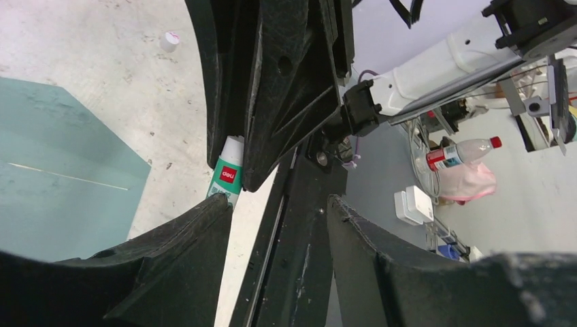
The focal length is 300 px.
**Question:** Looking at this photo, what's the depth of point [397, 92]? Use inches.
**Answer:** 19.0 inches.

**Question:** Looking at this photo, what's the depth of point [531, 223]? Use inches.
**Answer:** 76.2 inches.

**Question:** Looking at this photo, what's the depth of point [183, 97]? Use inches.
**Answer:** 16.3 inches.

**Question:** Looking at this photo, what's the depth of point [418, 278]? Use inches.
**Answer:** 1.7 inches.

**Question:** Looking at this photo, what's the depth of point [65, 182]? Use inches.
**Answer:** 11.3 inches.

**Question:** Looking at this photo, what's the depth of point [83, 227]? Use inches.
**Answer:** 11.3 inches.

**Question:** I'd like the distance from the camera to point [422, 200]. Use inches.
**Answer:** 30.4 inches.

